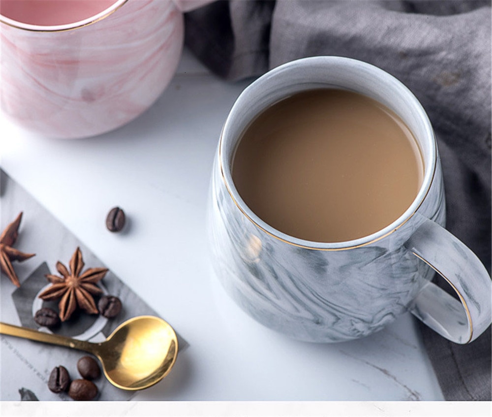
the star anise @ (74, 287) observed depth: 44.7 centimetres
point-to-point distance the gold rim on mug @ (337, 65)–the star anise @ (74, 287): 15.9 centimetres
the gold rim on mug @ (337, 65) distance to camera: 38.6 centimetres
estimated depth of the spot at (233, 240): 37.3 centimetres
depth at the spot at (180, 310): 45.9 centimetres
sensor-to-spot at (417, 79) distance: 47.0 centimetres
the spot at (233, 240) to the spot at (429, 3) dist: 18.7 centimetres
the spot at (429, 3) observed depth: 48.7 centimetres
